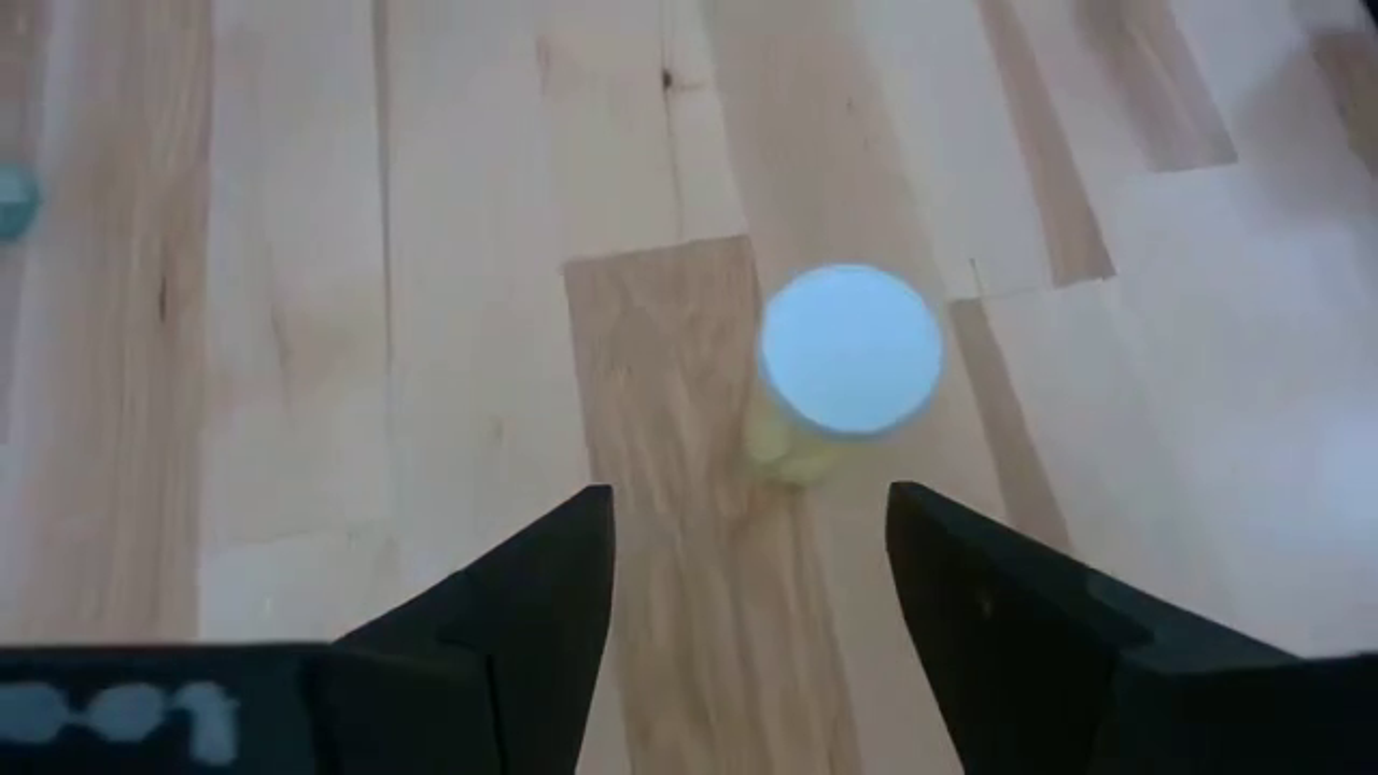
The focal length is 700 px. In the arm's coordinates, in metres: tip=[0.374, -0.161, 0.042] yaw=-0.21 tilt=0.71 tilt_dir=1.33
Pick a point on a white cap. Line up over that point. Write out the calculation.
White cap: at (849, 354)
Where the gripper would land: (736, 555)
Offset right in the picture ≈ 0.012 m
Offset up in the picture ≈ 0.021 m
Picture right, in the arm's axes = (cos(yaw), sin(yaw)) = (cos(-0.21), sin(-0.21)) = (0.978, -0.208)
Picture up, in the arm's axes = (-sin(yaw), cos(yaw)) = (0.208, 0.978)
Move = offset right × picture right + offset up × picture up = 0.012 × (0.978, -0.208) + 0.021 × (0.208, 0.978) = (0.016, 0.018) m
New position = tip + move = (0.374, -0.161) + (0.016, 0.018) = (0.390, -0.143) m
Length of the move = √(0.016² + 0.018²) = 0.024 m
Lined up already (within 0.02 m)? 0.024 ≥ 0.02, so no
